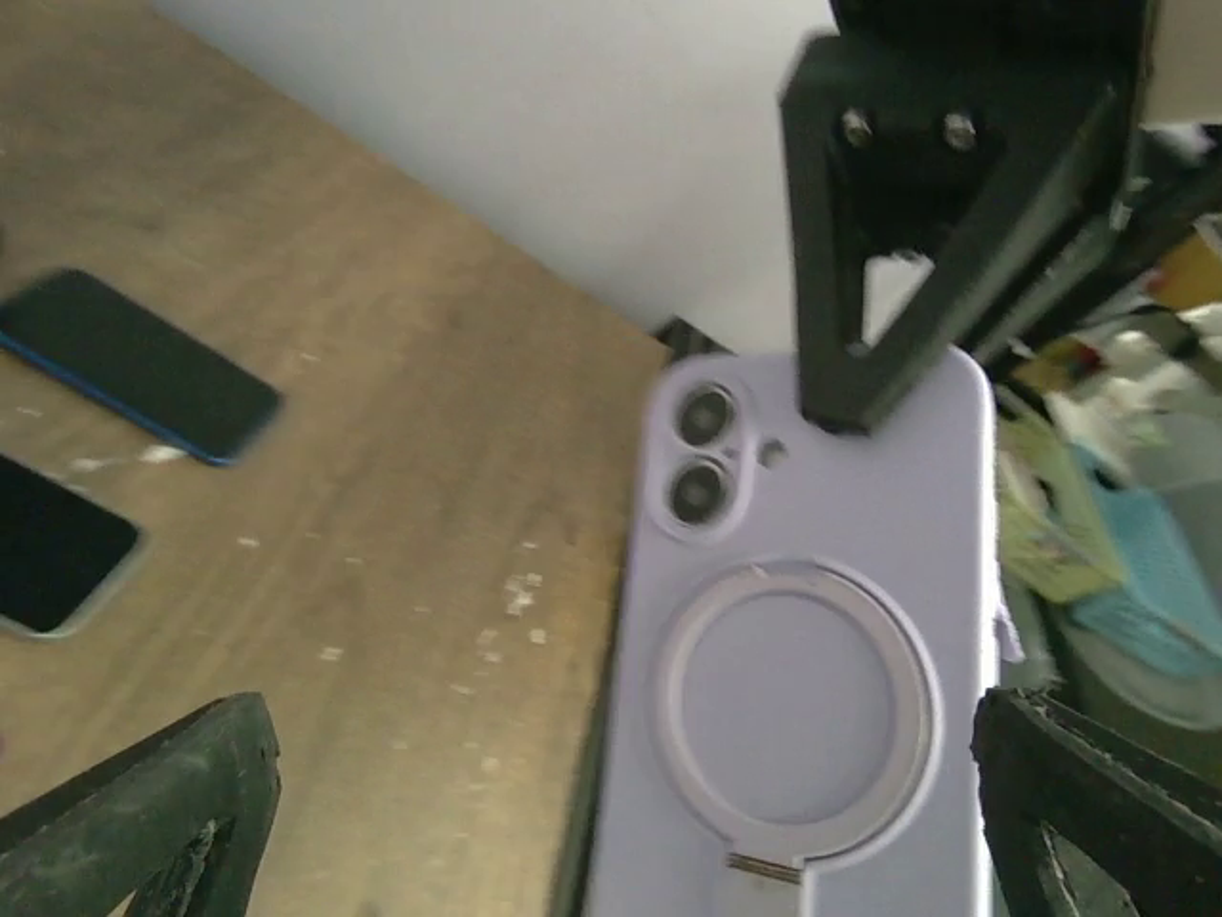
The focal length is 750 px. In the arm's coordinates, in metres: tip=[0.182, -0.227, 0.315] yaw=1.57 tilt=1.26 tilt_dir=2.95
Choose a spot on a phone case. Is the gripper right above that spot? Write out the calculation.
Phone case: pixel (808, 644)
Spot straight below the gripper: below the picture
Offset right in the picture ≈ 0.050 m
Offset up in the picture ≈ 0.035 m
Picture right, in the arm's axes = (cos(yaw), sin(yaw)) = (cos(1.57), sin(1.57)) = (0.001, 1.000)
Picture up, in the arm's axes = (-sin(yaw), cos(yaw)) = (-1.000, 0.001)
Move = offset right × picture right + offset up × picture up = 0.050 × (0.001, 1.000) + 0.035 × (-1.000, 0.001) = (-0.035, 0.050) m
New position = tip + move = (0.182, -0.227) + (-0.035, 0.050) = (0.147, -0.177) m
Distance to move = √((-0.035)² + 0.050²) = 0.061 m
Lined up (within 0.02 m)? 0.061 ≥ 0.02, so no
